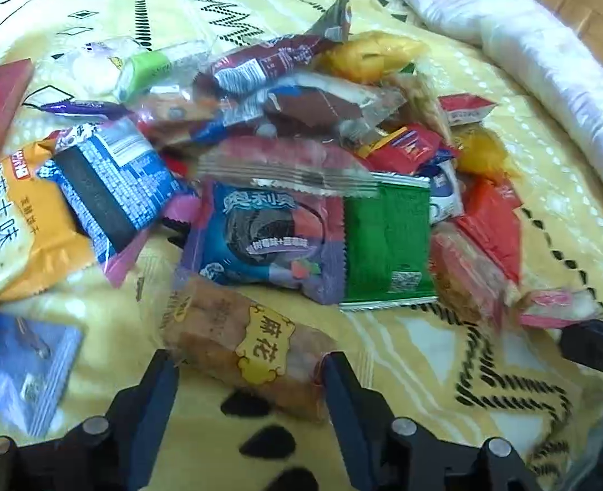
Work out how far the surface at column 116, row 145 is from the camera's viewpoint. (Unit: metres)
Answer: 0.159
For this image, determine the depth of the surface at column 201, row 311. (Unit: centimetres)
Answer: 11.5
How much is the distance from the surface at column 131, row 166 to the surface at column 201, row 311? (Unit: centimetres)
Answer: 9.2
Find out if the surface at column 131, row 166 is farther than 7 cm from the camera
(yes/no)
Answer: Yes.
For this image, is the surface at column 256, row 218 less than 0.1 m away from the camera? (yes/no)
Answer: No.
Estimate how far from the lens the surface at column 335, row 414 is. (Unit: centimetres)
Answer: 9.4
